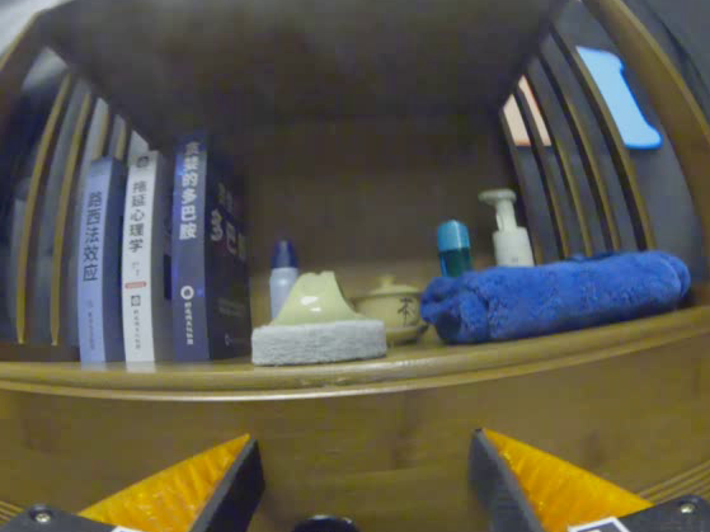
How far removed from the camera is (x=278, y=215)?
21.71 inches

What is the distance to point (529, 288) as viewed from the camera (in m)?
0.225

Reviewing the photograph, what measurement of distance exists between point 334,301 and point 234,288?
27.8 cm

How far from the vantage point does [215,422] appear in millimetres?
139

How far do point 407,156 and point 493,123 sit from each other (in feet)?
0.517

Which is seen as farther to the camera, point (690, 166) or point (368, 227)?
point (368, 227)

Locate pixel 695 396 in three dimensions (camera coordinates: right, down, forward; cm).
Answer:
(15.9, 6.8, 13.6)

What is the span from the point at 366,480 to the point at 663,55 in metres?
0.365

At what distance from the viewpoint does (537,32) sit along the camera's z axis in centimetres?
37.6

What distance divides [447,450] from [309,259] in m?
0.422

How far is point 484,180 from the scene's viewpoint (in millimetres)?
565

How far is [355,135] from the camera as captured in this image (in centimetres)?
58.0

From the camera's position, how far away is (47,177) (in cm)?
30.9

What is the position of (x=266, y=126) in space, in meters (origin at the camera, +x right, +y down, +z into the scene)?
(-0.132, -0.238, 0.576)

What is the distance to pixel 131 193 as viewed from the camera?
388mm

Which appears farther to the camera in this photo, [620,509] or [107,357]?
[107,357]

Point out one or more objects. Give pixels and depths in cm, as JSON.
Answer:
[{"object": "folded blue towel", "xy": [553, 296], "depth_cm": 22.2}, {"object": "shelf", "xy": [318, 26], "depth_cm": 37.0}, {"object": "sponge", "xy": [318, 330], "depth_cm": 19.4}, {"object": "countertop", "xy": [456, 358], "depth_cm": 16.4}, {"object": "small lidded pot", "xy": [391, 305], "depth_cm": 41.3}]

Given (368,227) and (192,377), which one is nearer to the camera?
(192,377)
